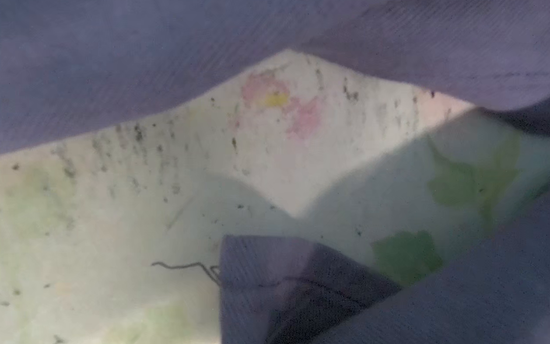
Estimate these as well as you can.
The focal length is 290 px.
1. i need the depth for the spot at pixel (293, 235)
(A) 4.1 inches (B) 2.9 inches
(A)
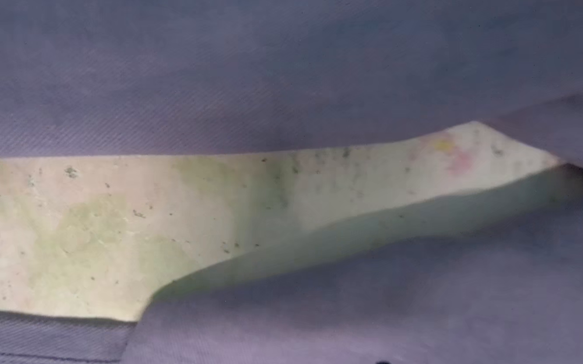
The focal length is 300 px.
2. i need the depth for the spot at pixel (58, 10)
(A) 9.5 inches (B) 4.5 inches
(B)
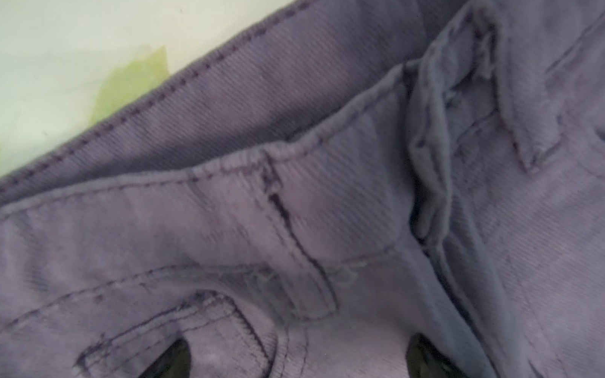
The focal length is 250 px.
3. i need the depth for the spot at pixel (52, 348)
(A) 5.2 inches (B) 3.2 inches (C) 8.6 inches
(B)
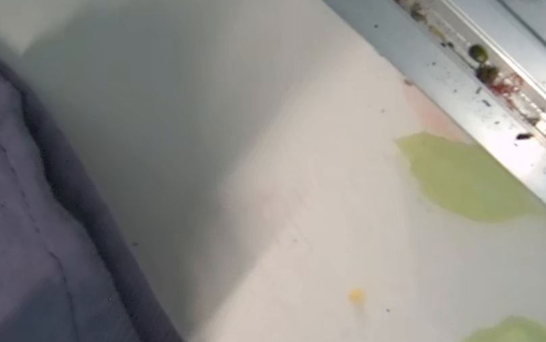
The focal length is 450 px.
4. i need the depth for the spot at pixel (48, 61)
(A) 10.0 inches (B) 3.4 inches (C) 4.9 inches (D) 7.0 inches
(C)
